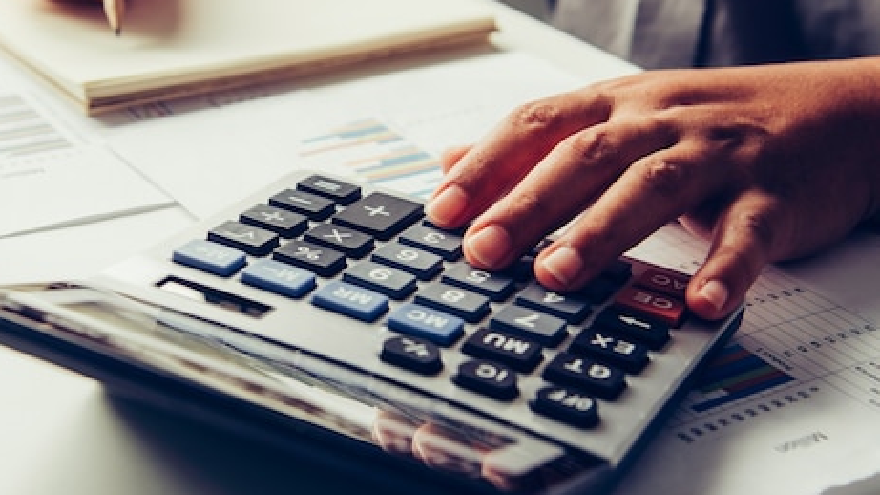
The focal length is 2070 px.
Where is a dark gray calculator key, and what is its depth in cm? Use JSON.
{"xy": [380, 215], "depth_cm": 65.4}
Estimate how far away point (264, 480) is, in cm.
56.8
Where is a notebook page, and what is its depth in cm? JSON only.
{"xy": [226, 16], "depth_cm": 86.6}
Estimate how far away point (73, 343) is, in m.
0.567
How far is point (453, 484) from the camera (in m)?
0.527
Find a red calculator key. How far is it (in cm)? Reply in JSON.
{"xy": [651, 304], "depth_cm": 60.8}
